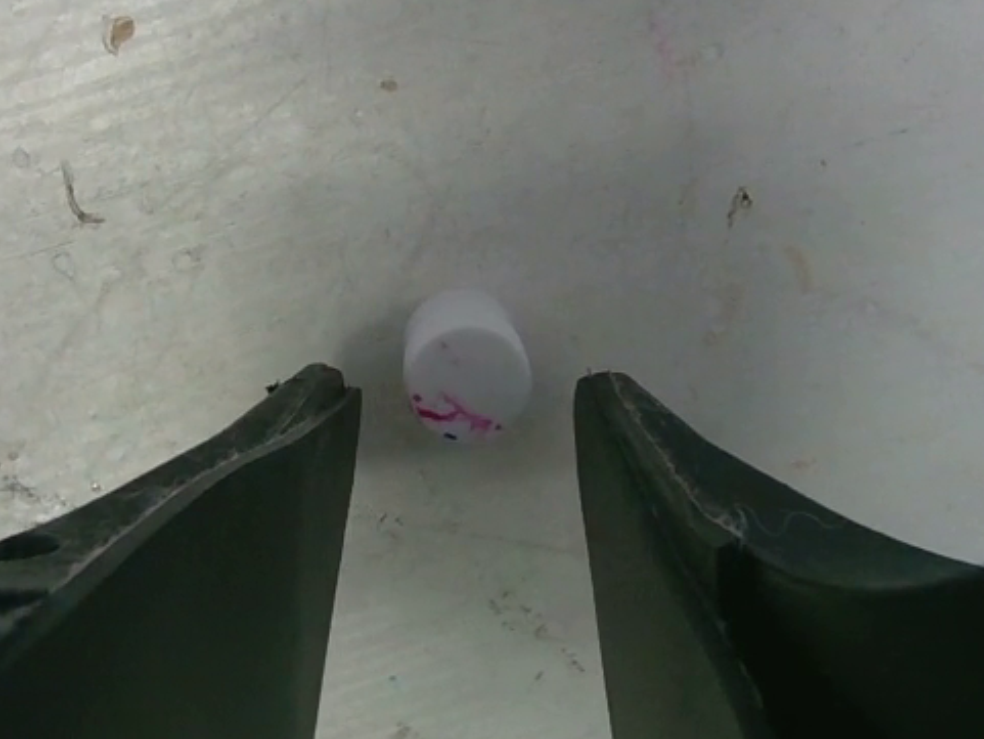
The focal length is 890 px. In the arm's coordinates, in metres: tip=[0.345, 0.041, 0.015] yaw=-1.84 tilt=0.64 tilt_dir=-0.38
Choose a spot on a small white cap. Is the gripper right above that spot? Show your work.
Small white cap: at (465, 367)
Spot straight below the gripper: (462, 389)
Error right in the image ≈ 0.000 m
Error up in the image ≈ 0.008 m
Image right, in the arm's axes = (cos(yaw), sin(yaw)) = (cos(-1.84), sin(-1.84)) = (-0.266, -0.964)
Image up, in the arm's axes = (-sin(yaw), cos(yaw)) = (0.964, -0.266)
Move = error right × image right + error up × image up = 0.000 × (-0.266, -0.964) + 0.008 × (0.964, -0.266) = (0.008, -0.002) m
Target = tip + move = (0.345, 0.041) + (0.008, -0.002) = (0.353, 0.039) m
Distance to move = √(0.008² + (-0.002)²) = 0.008 m
Lined up (within 0.02 m)? 0.008 < 0.02, so yes
